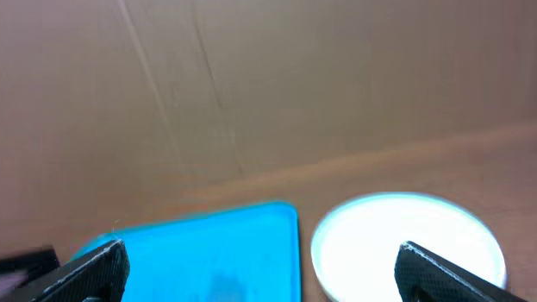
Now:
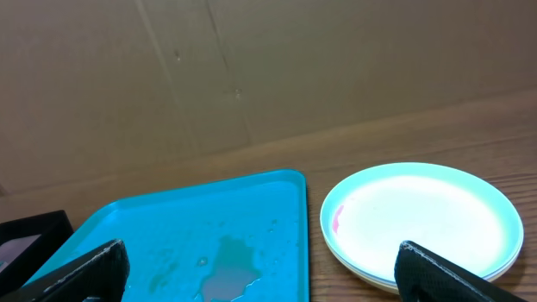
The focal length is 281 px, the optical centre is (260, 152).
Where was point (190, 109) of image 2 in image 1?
[184, 142]
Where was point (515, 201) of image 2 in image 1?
[497, 234]
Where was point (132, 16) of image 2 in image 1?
[130, 56]
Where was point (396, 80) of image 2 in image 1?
[382, 115]
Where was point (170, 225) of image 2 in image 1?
[162, 261]
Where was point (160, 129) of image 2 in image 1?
[154, 162]
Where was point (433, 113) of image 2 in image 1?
[417, 146]
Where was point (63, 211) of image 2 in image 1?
[52, 247]
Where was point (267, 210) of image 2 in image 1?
[260, 245]
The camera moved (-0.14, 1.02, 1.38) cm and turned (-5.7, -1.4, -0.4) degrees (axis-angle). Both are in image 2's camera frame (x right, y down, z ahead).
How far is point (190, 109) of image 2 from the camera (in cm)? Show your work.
Match in image 1: (184, 142)
Lens distortion: small
With the camera's turn undone = (184, 142) rotated by (5.7, 1.4, 0.4) degrees = (191, 113)
Parallax in y = 113 - 109 = 4 px, too small to triangulate
Depth ≈ 64.4 cm
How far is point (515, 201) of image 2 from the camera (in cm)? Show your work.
Match in image 1: (497, 234)
Lens distortion: small
With the camera's turn undone = (497, 234) rotated by (5.7, 1.4, 0.4) degrees = (503, 207)
Parallax in x = 503 - 515 = -12 px
Pixels from centre = 503 - 260 = 243 px
Depth = (focal length * move right - pixels from centre * move ahead) / parallax = (281 * (-0.14) - 243 * 1.38) / (-12) = (-39.34 - 335.34) / (-12) = -374.68 / (-12) = 31.2 cm
